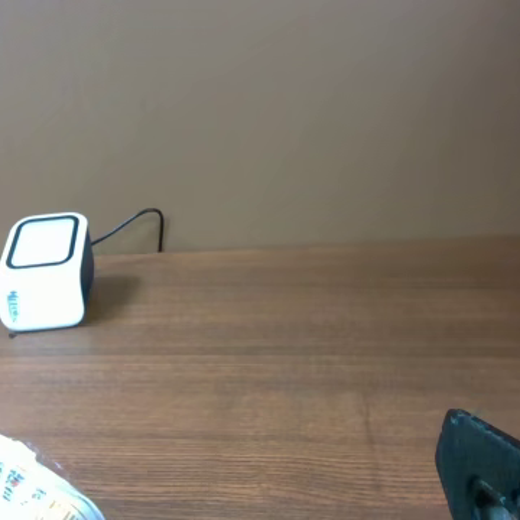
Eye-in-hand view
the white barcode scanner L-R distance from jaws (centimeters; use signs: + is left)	+17
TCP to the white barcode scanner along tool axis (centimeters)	35
